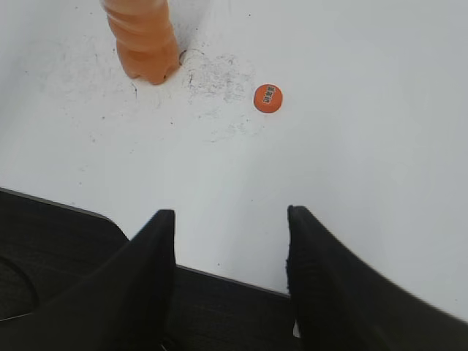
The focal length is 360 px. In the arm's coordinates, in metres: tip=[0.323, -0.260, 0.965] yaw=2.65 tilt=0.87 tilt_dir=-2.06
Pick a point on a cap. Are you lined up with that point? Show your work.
Cap: at (268, 99)
Spot straight below the gripper: (230, 294)
Error right in the picture ≈ 0.041 m
Error up in the picture ≈ 0.181 m
Picture right, in the arm's axes = (cos(yaw), sin(yaw)) = (cos(2.65), sin(2.65)) = (-0.882, 0.472)
Picture up, in the arm's axes = (-sin(yaw), cos(yaw)) = (-0.472, -0.882)
Move = error right * picture right + error up * picture up = 0.041 * (-0.882, 0.472) + 0.181 * (-0.472, -0.882) = (-0.122, -0.140) m
New position = tip + move = (0.323, -0.260) + (-0.122, -0.140) = (0.201, -0.400) m
Length of the move = sqrt((-0.122)^2 + (-0.140)^2) = 0.186 m
Lined up (within 0.02 m)? 0.186 >= 0.02, so no
